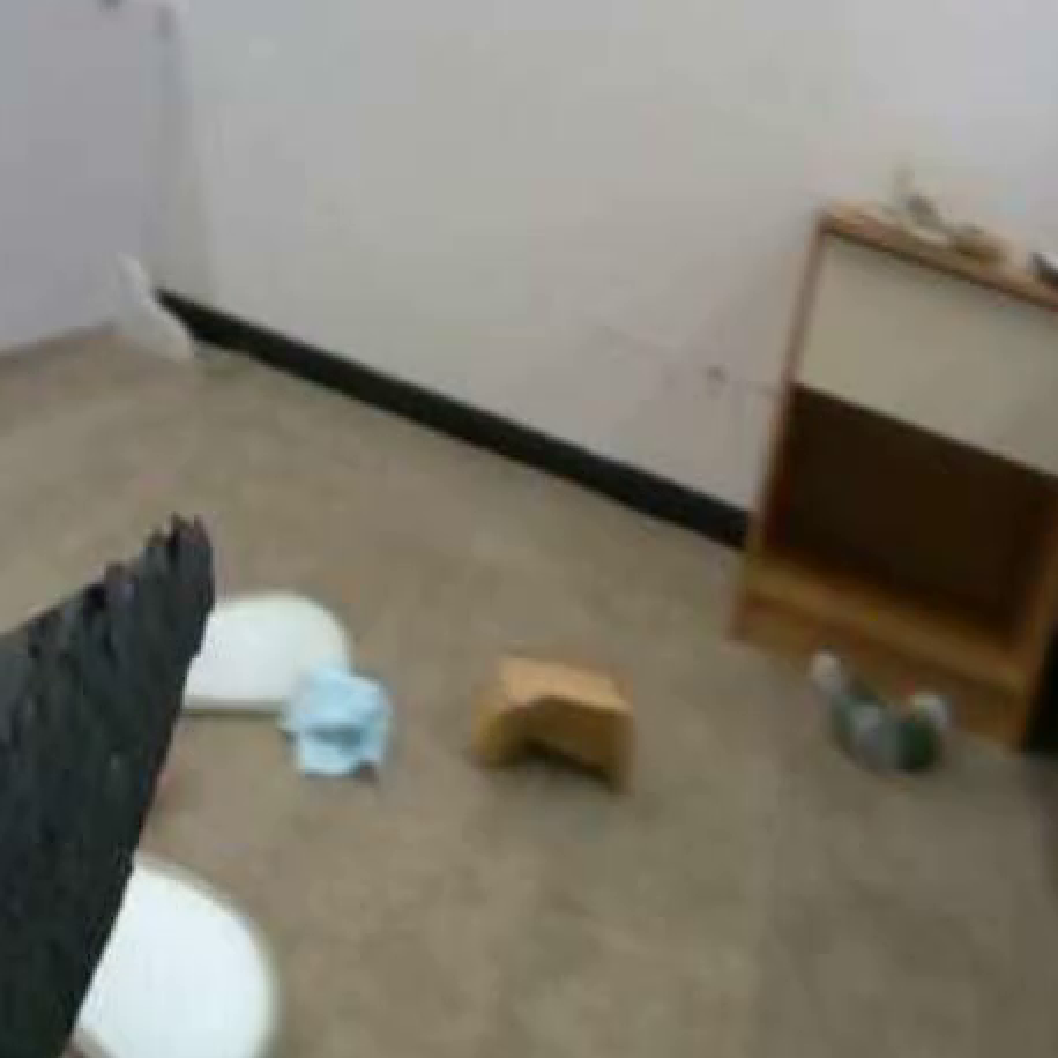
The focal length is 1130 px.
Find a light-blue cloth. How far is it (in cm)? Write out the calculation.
Location: (340, 712)
Opposite edges: (282, 720), (389, 720)
Size in pixels = 389 - 282 = 107 px
Real size ≈ 9.8 cm
Depth = focal length × real size / size in pixels = 1130 × 9.8 / 107 = 103.5 cm
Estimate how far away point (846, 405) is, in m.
1.436
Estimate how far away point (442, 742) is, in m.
1.114
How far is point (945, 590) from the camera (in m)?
1.627
